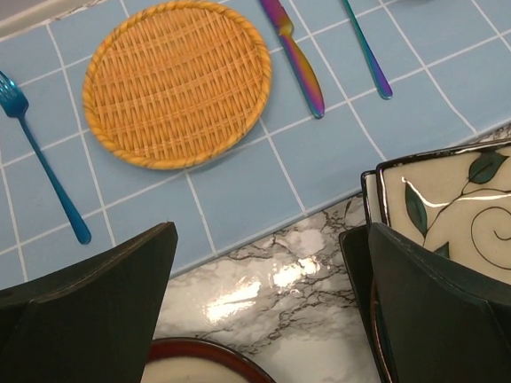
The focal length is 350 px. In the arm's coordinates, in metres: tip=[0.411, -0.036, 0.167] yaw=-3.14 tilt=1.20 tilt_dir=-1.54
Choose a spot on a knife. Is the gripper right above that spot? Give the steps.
Knife: pixel (280, 20)
Going straight down, the gripper lands at: (292, 268)
Gap right in the picture ~ -0.009 m
Gap up in the picture ~ 0.244 m
Picture right, in the arm's axes = (cos(yaw), sin(yaw)) = (cos(-3.14), sin(-3.14)) = (-1.000, -0.002)
Picture up, in the arm's axes = (-sin(yaw), cos(yaw)) = (0.002, -1.000)
Move = gap right * picture right + gap up * picture up = -0.009 * (-1.000, -0.002) + 0.244 * (0.002, -1.000) = (0.009, -0.244) m
Target = tip + move = (0.411, -0.036) + (0.009, -0.244) = (0.420, -0.280) m
Length of the move = sqrt(0.009**2 + (-0.244)**2) = 0.244 m
Lined up (within 0.02 m)? 0.244 >= 0.02, so no
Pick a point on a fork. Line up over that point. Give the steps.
Fork: pixel (14, 104)
Going straight down, the gripper lands at: (292, 268)
Gap right in the picture ~ -0.276 m
Gap up in the picture ~ 0.160 m
Picture right, in the arm's axes = (cos(yaw), sin(yaw)) = (cos(-3.14), sin(-3.14)) = (-1.000, -0.002)
Picture up, in the arm's axes = (-sin(yaw), cos(yaw)) = (0.002, -1.000)
Move = gap right * picture right + gap up * picture up = -0.276 * (-1.000, -0.002) + 0.160 * (0.002, -1.000) = (0.276, -0.159) m
Target = tip + move = (0.411, -0.036) + (0.276, -0.159) = (0.687, -0.195) m
Length of the move = sqrt(0.276**2 + (-0.159)**2) = 0.319 m
Lined up before moving (within 0.02 m)? 0.319 >= 0.02, so no
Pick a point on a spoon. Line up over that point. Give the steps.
Spoon: pixel (381, 82)
Going straight down, the gripper lands at: (292, 268)
Gap right in the picture ~ 0.087 m
Gap up in the picture ~ 0.169 m
Picture right, in the arm's axes = (cos(yaw), sin(yaw)) = (cos(-3.14), sin(-3.14)) = (-1.000, -0.002)
Picture up, in the arm's axes = (-sin(yaw), cos(yaw)) = (0.002, -1.000)
Move = gap right * picture right + gap up * picture up = 0.087 * (-1.000, -0.002) + 0.169 * (0.002, -1.000) = (-0.087, -0.169) m
Target = tip + move = (0.411, -0.036) + (-0.087, -0.169) = (0.324, -0.205) m
Length of the move = sqrt((-0.087)**2 + (-0.169)**2) = 0.190 m
Lined up before moving (within 0.02 m)? 0.190 >= 0.02, so no
